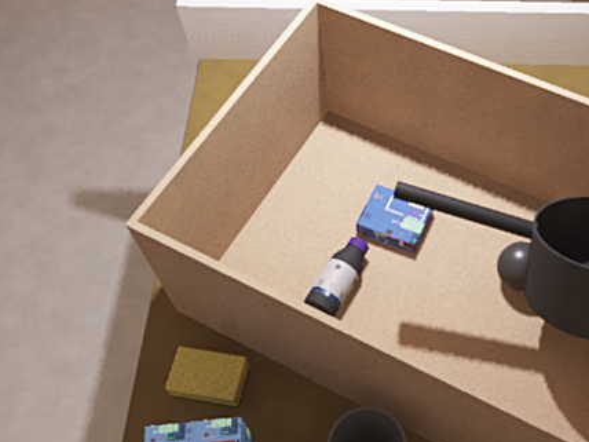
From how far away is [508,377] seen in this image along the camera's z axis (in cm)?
88.4

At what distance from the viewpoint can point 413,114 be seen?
40.66 inches

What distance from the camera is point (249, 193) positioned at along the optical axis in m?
1.020

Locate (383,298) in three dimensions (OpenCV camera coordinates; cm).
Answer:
(12.0, 10.4, 96.4)

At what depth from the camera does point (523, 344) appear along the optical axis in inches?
35.61

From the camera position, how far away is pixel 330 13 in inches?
37.96

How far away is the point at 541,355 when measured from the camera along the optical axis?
35.19 inches

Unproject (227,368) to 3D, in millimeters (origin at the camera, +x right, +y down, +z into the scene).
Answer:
(-81, 182, 906)

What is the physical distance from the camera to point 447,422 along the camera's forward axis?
2.509 ft

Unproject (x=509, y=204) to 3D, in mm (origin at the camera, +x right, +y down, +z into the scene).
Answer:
(312, -25, 1019)

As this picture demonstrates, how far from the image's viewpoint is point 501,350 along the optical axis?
90.4 cm

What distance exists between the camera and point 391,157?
1.085 m
